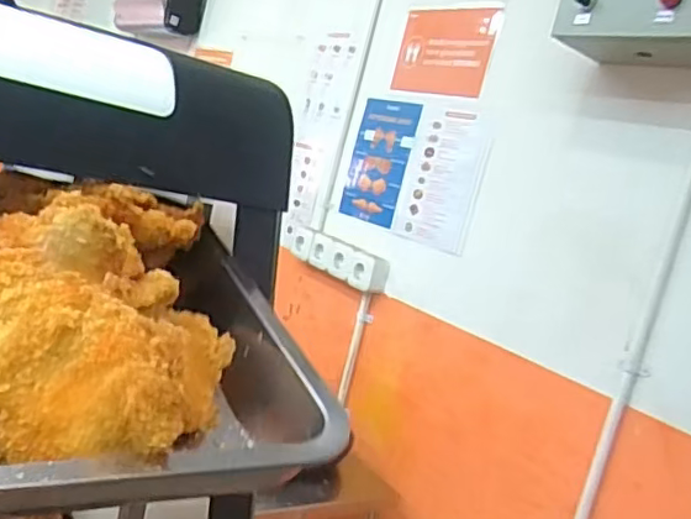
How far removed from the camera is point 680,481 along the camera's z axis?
1.034m

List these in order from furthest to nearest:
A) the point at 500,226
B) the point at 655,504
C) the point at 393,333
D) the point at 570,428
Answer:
the point at 393,333, the point at 500,226, the point at 570,428, the point at 655,504

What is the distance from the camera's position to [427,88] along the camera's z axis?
157.1cm

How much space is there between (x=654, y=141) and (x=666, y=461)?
50.5 centimetres

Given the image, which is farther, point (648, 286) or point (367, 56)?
point (367, 56)

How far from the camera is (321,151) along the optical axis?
183.6 centimetres

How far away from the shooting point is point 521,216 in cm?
136.5

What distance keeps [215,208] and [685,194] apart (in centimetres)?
83.4

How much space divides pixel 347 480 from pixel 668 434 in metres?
0.704

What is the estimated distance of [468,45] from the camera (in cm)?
149.5

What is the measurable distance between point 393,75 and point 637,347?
0.858 meters

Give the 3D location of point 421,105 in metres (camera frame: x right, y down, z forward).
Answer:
(0.170, -0.343, 1.582)

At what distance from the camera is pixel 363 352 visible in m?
1.653

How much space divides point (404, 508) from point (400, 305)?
412 mm

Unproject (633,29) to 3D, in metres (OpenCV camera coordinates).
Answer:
(0.429, -0.343, 1.056)

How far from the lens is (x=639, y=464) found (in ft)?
3.586

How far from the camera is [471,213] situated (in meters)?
1.447

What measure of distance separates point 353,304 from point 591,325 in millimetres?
573

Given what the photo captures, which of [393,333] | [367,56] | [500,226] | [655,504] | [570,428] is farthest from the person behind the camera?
[367,56]

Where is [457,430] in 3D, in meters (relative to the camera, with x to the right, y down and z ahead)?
(0.210, 0.321, 1.329)

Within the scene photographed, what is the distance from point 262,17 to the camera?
225.9 cm

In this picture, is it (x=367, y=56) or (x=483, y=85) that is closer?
(x=483, y=85)
